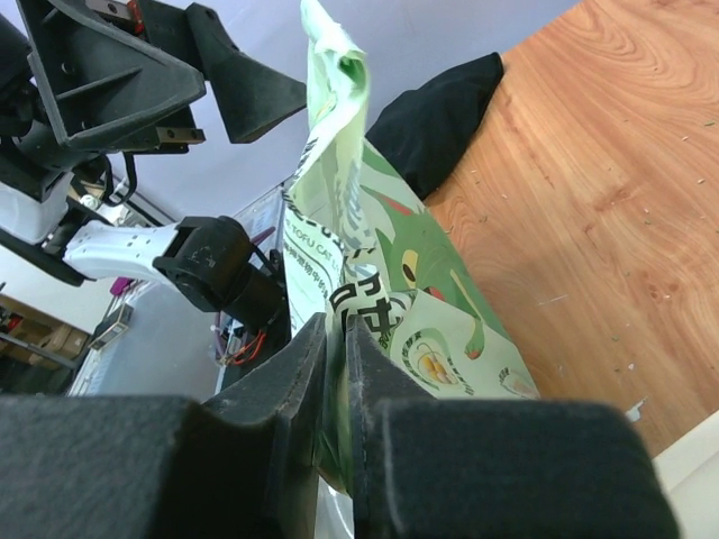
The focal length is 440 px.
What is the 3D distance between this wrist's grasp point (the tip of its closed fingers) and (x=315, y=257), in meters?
0.025

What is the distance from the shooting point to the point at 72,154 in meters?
0.315

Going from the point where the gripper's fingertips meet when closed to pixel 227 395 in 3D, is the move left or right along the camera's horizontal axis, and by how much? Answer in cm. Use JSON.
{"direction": "left", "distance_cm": 1.7}

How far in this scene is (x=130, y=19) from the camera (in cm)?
27.2

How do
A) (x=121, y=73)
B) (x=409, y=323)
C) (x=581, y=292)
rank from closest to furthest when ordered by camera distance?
(x=409, y=323) < (x=121, y=73) < (x=581, y=292)

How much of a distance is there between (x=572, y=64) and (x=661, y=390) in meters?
0.368

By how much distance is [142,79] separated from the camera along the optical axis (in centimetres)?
21.0

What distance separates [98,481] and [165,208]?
856 mm

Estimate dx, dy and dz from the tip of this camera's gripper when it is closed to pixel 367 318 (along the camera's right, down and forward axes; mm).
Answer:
(10, -2, 0)

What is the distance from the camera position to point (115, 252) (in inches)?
18.44

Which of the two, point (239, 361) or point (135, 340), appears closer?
point (239, 361)

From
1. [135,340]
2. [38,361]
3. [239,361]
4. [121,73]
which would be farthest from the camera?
[38,361]

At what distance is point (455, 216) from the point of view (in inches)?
17.21

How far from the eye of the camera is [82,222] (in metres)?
0.501

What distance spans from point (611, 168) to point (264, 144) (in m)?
0.528

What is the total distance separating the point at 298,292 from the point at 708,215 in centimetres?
28.1

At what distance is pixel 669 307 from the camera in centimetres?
26.5

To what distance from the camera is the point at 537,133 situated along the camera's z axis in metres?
0.433

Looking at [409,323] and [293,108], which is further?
[293,108]

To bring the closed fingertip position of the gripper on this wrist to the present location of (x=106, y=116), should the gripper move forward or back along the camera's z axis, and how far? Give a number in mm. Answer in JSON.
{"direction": "forward", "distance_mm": 75}

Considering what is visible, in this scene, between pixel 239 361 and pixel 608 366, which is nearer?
pixel 608 366

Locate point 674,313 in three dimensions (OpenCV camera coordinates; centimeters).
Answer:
(19.2, 2.8, 26.0)

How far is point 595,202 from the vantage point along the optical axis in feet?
1.124

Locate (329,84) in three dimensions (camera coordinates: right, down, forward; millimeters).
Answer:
(-10, -70, 168)

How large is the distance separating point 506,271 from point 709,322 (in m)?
0.139

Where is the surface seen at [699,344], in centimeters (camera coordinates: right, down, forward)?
(19.3, 4.4, 24.3)

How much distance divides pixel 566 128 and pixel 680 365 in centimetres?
25.2
